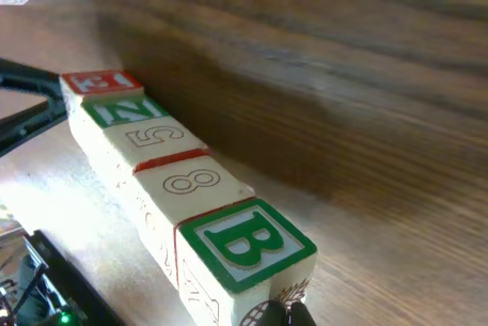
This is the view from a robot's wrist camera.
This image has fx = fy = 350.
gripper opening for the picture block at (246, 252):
4.0 cm.
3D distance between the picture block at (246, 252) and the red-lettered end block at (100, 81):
12.4 cm.
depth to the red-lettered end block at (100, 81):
16.3 cm.
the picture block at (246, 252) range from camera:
9.4 cm.
